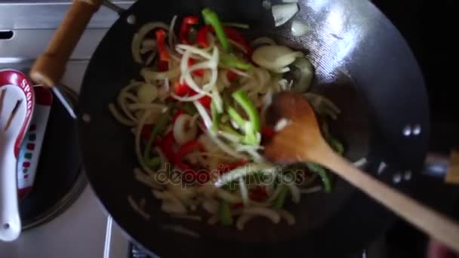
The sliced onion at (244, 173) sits 62.5 cm from the camera.
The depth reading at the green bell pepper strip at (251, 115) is 63.0 cm.
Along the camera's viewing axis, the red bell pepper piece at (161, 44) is 65.6 cm out.
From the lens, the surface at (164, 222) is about 60.3 cm away.
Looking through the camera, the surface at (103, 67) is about 62.3 cm away.
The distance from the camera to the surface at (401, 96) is 63.4 cm.
